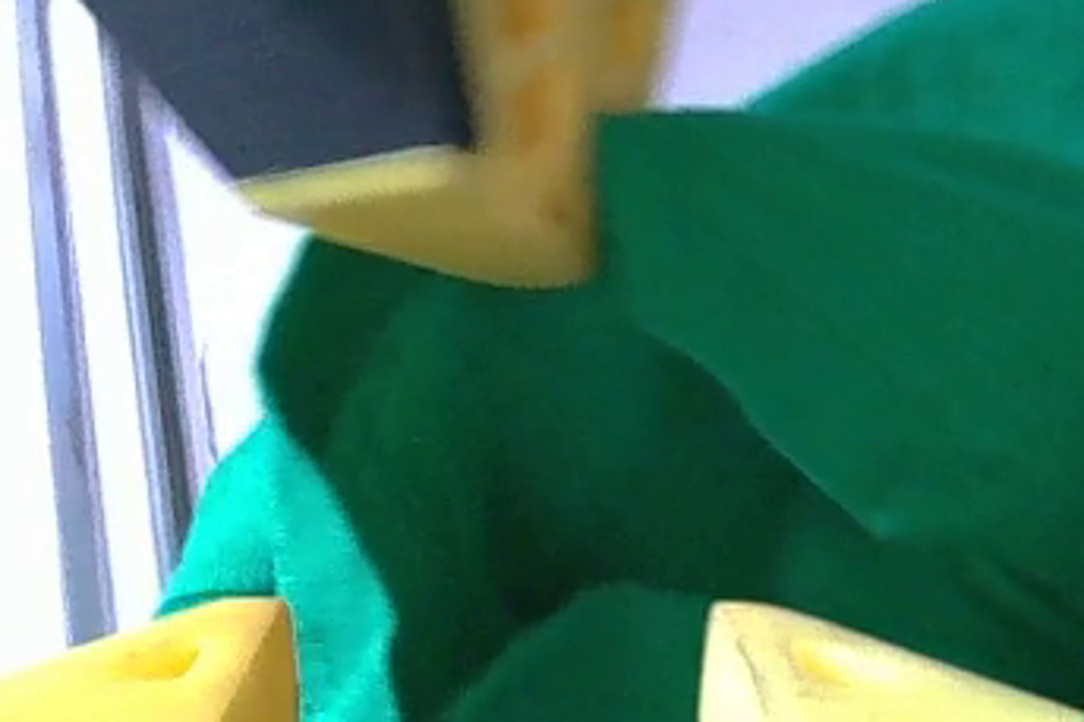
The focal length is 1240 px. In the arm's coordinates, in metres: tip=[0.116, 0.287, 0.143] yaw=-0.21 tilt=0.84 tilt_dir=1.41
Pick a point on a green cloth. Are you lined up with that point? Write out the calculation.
Green cloth: pixel (1044, 351)
Where the gripper would land if lowered vertically: (523, 677)
Offset right in the image ~ 0.061 m
Offset up in the image ~ 0.035 m
Image right, in the arm's axes = (cos(yaw), sin(yaw)) = (cos(-0.21), sin(-0.21)) = (0.978, -0.208)
Image up, in the arm's axes = (-sin(yaw), cos(yaw)) = (0.208, 0.978)
Move = offset right * image right + offset up * image up = 0.061 * (0.978, -0.208) + 0.035 * (0.208, 0.978) = (0.067, 0.022) m
New position = tip + move = (0.116, 0.287) + (0.067, 0.022) = (0.183, 0.309) m
Length of the move = sqrt(0.067**2 + 0.022**2) = 0.071 m
Lined up (within 0.02 m)? 0.071 >= 0.02, so no
